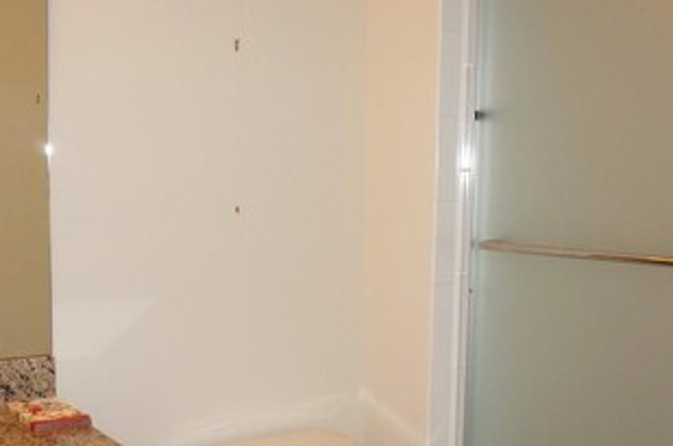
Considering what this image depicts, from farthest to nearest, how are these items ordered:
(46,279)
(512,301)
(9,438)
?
1. (512,301)
2. (46,279)
3. (9,438)

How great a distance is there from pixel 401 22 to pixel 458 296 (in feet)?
2.22

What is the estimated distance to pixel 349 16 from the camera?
2170 millimetres

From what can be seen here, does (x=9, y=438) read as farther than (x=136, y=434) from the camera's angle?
No

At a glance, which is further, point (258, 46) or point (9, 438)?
point (258, 46)

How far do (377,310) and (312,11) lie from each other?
75 centimetres

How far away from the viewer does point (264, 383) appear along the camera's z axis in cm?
205

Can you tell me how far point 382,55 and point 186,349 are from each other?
87 cm

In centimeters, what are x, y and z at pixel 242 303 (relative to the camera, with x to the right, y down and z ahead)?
(-22, 19, 202)

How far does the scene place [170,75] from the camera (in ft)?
6.22

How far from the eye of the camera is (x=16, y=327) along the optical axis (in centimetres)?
168

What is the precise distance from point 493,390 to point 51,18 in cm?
133

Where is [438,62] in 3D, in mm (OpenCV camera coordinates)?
(233, -366, 2013)

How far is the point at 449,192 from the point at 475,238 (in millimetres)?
167

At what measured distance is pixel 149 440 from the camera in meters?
1.88

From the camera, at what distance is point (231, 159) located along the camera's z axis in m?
1.99

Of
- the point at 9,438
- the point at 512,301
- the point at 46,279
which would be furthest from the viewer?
the point at 512,301

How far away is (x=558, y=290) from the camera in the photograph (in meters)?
2.04

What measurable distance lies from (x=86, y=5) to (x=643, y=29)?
3.87 feet

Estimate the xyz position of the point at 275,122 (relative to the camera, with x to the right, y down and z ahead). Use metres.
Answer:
(-0.15, -0.23, 2.06)

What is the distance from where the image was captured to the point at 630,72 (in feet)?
6.31

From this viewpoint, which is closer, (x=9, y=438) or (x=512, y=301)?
(x=9, y=438)

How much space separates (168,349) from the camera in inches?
74.9
